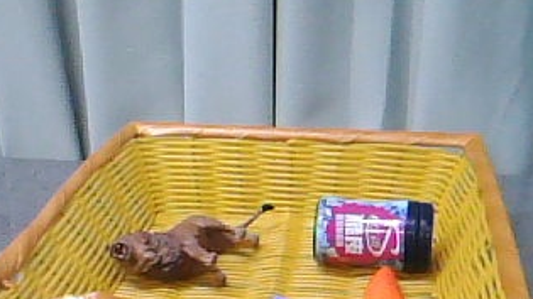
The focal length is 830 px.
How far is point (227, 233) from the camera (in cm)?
59.7
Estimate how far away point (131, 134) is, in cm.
66.1
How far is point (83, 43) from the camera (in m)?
0.778
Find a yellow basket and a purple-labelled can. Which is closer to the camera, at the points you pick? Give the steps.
Yellow basket: pixel (159, 173), depth: about 66.9 cm
Purple-labelled can: pixel (359, 232), depth: about 55.4 cm
Depths: 55.4 < 66.9
Closer: purple-labelled can
